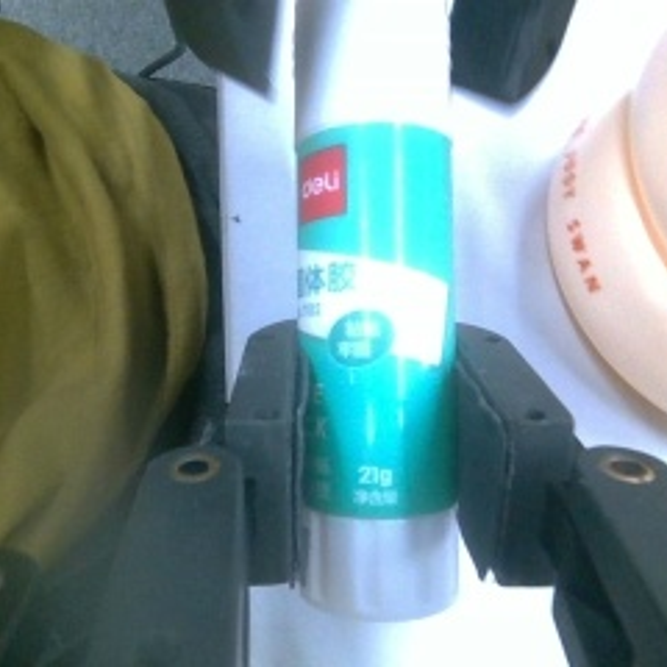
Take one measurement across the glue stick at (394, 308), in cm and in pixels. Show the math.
Actual span ≈ 2.0 cm
Edge pixels: (301, 310), (454, 308)
Apparent span = sqrt((454 - 301)^2 + (310 - 308)^2) = 153 px
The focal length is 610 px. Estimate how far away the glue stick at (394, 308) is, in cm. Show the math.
Distance from the camera = focal length * actual span / apparent span = 610 * 2.0 / 153 = 8.0 cm
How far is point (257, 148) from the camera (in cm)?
15.2
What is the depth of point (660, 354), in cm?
12.5
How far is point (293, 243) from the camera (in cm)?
14.4
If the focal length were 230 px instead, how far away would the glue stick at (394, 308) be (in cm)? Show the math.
Distance from the camera = focal length * actual span / apparent span = 230 * 2.0 / 153 = 3.0 cm
